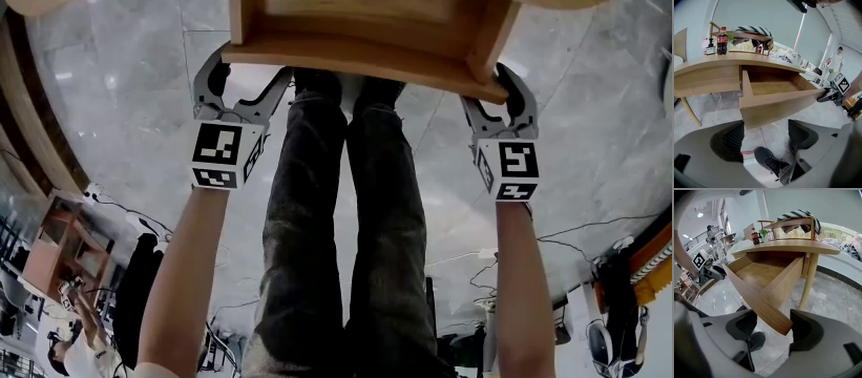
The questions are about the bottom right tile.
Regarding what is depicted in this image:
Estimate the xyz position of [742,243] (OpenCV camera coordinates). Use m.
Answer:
(-0.812, -1.229, 1.393)

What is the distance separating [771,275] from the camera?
17.7 centimetres

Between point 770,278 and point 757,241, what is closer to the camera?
point 770,278

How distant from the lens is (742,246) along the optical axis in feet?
4.64

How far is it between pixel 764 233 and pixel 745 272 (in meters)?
0.55

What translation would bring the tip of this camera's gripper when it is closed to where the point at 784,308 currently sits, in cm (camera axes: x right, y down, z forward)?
(13.4, 16.5, 33.6)

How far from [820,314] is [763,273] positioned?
0.54m

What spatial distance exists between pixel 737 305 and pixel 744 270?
49.1cm

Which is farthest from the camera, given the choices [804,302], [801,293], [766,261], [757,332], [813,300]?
[801,293]

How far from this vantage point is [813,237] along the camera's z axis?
0.34 meters

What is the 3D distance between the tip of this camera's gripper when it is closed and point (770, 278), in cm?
8.9

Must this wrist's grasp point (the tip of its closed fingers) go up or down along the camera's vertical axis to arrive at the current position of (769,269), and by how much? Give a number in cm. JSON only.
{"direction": "up", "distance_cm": 10.7}

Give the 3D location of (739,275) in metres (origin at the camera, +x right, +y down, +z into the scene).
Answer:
(-0.129, -0.038, 0.239)

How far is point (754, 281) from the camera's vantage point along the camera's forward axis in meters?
0.18

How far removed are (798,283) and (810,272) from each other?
1.488 ft

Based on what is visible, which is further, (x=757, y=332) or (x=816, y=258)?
(x=757, y=332)

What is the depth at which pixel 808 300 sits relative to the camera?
1.406 feet

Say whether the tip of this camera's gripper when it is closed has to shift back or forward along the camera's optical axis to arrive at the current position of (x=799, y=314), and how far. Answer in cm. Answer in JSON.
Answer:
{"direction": "back", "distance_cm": 4.7}

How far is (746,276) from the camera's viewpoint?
211 millimetres

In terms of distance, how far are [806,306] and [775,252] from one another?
1.642ft

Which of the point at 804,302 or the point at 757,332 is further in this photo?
the point at 757,332

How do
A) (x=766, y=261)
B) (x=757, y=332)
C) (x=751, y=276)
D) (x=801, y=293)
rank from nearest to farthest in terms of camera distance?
(x=751, y=276) < (x=766, y=261) < (x=757, y=332) < (x=801, y=293)

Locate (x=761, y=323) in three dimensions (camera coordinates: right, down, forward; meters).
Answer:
(-0.058, 0.317, 0.400)

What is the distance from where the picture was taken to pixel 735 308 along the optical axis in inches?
21.47

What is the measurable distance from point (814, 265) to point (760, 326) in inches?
20.57

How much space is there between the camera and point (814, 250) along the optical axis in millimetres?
98

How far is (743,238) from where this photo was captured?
1.61 metres
